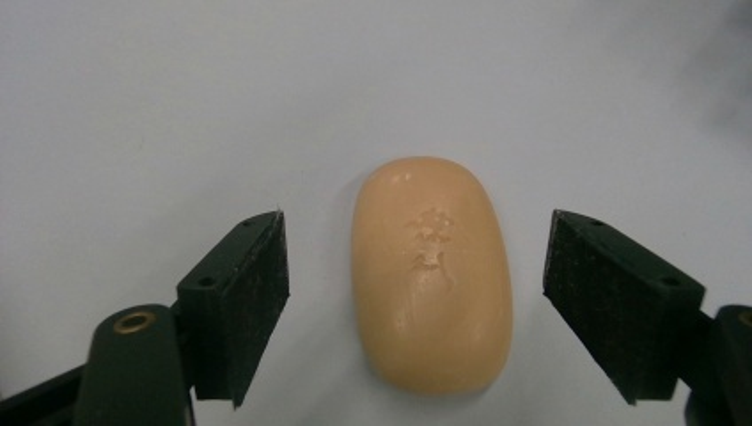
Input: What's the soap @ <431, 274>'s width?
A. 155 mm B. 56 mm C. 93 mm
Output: B
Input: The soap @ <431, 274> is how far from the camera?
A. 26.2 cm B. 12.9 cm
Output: B
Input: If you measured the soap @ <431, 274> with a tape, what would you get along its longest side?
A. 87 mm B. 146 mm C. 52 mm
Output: A
